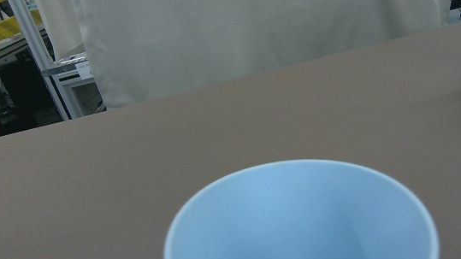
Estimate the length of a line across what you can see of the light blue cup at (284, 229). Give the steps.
Real span ≈ 9.1 cm
Opposite edges: (169, 229), (434, 229)
Apparent span = 434 - 169 = 265 px
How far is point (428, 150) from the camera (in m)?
0.321
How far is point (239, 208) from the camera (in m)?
0.172
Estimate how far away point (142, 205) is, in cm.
34.5
